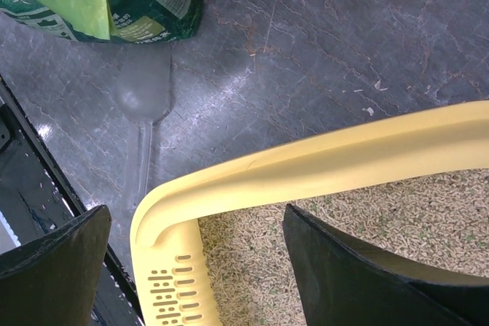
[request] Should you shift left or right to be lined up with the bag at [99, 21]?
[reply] Left
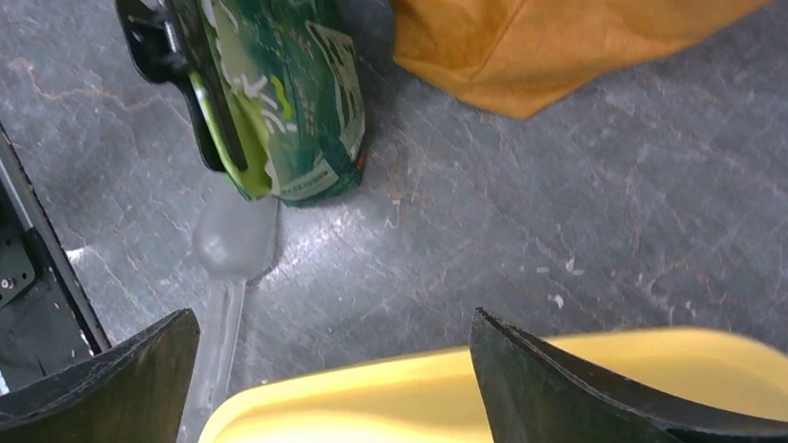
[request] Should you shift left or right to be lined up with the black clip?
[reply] Left
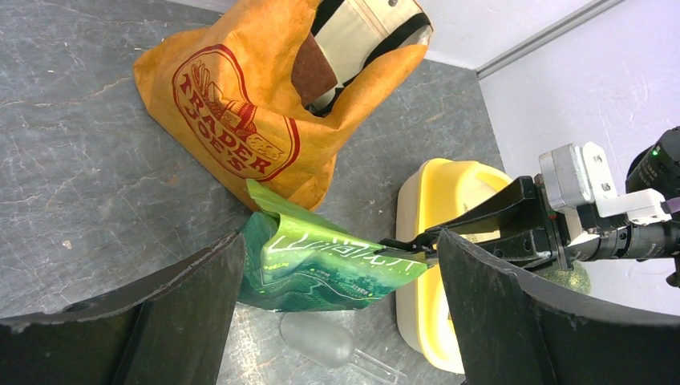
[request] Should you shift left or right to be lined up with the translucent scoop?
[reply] Left
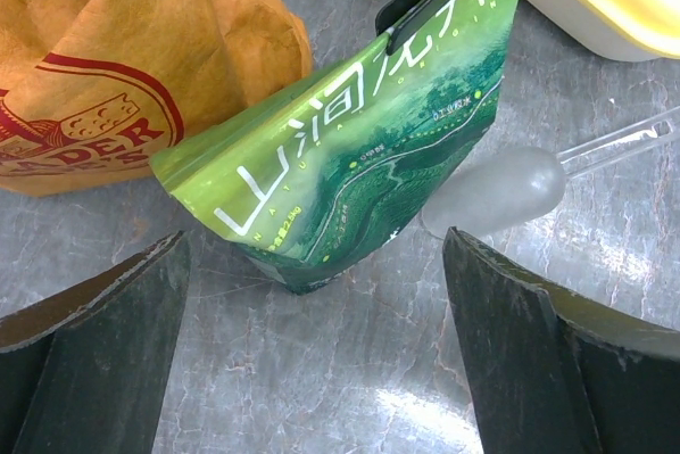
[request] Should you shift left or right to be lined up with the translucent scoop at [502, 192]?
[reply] Right
